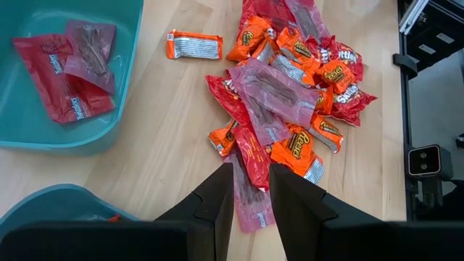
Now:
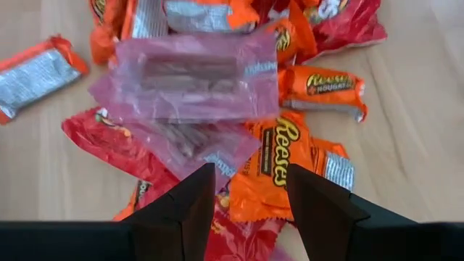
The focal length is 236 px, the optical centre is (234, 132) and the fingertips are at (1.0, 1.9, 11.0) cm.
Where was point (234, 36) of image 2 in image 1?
[300, 86]
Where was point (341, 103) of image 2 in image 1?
[331, 140]
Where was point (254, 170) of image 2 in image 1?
[285, 145]
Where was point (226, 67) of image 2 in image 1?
[292, 95]
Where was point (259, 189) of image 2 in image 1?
[285, 153]
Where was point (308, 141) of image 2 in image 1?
[311, 147]
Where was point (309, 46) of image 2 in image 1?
[327, 109]
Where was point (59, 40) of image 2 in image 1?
[220, 39]
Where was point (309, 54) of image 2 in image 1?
[325, 113]
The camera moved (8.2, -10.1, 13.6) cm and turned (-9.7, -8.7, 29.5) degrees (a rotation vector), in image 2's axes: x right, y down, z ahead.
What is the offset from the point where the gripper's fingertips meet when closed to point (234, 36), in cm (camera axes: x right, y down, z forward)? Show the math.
Match in image 1: (300, 86)
Lens distortion: small
Without the rotation = (300, 86) rotated by (9.7, 8.7, -29.5) degrees = (298, 1)
Disparity in x = 298 - 234 = 64 px
Pixels from centre = 298 - 234 = 64 px
Depth = (focal length * move right - pixels from centre * move ahead) / disparity = (236 * 8.2 - 64 * 13.6) / 64 = (1935.2 - 870.4) / 64 = 1064.8 / 64 = 16.6 cm
Right of the camera = (x - centre x) * depth / focal length = (234 - 234) * 16.6 / 236 = 0.0 cm
Down from the camera = (y - centre y) * depth / focal length = (36 - 132) * 16.6 / 236 = -6.8 cm
Offset = (right, down, depth) - fingertips = (0.0, -6.8, 16.6) - (1.0, 1.9, 11.0) = (-1.0, -8.7, 5.6) cm
Between the fingers? no
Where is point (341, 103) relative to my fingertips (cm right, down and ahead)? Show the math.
Match in image 1: (331, 140)
Lens distortion: small
Without the rotation = (331, 140) rotated by (9.7, 8.7, -29.5) degrees = (357, 37)
Disparity in y = 37 - 103 = -66 px
Pixels from centre = 37 - 132 = -95 px
Depth = (focal length * move down - pixels from centre * move ahead) / disparity = (236 * (-10.1) - (-95) * 13.6) / (-66) = (-2383.6 - (-1292)) / (-66) = -1091.6 / (-66) = 16.5 cm
Right of the camera = (x - centre x) * depth / focal length = (341 - 234) * 16.5 / 236 = 7.5 cm
Down from the camera = (y - centre y) * depth / focal length = (103 - 132) * 16.5 / 236 = -2.0 cm
Offset = (right, down, depth) - fingertips = (7.5, -2.0, 16.5) - (1.0, 1.9, 11.0) = (6.5, -3.9, 5.5) cm
Between the fingers? no
